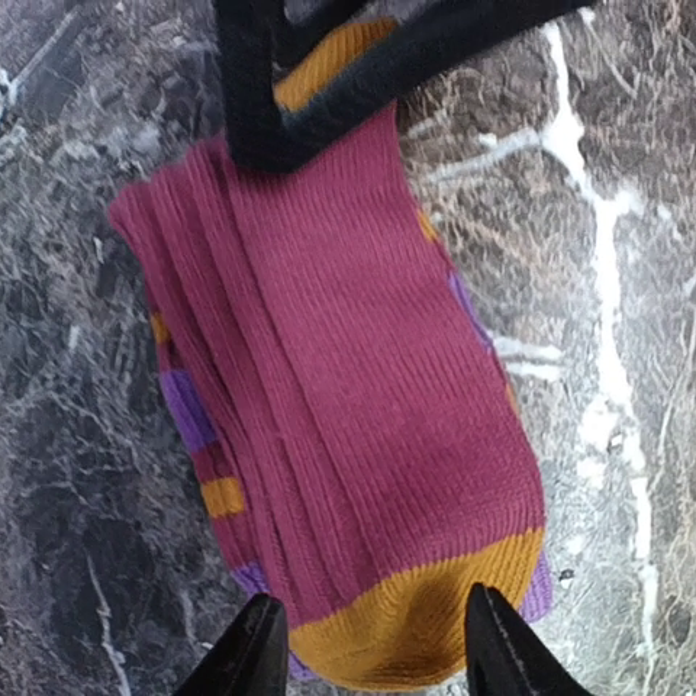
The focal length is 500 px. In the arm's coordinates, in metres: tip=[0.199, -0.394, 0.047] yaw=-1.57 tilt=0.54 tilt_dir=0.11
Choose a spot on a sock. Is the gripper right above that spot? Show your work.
Sock: at (321, 586)
Going straight down, the gripper lands at: (380, 590)
Offset right in the image ≈ -0.014 m
Offset up in the image ≈ -0.001 m
Image right, in the arm's axes = (cos(yaw), sin(yaw)) = (cos(-1.57), sin(-1.57)) = (0.001, -1.000)
Image up, in the arm's axes = (-sin(yaw), cos(yaw)) = (1.000, 0.001)
Move = offset right × image right + offset up × image up = -0.014 × (0.001, -1.000) + (-0.001) × (1.000, 0.001) = (-0.001, 0.014) m
New position = tip + move = (0.199, -0.394) + (-0.001, 0.014) = (0.198, -0.380) m
Length of the move = √((-0.001)² + 0.014²) = 0.014 m
Lined up (within 0.02 m)? 0.014 < 0.02, so yes
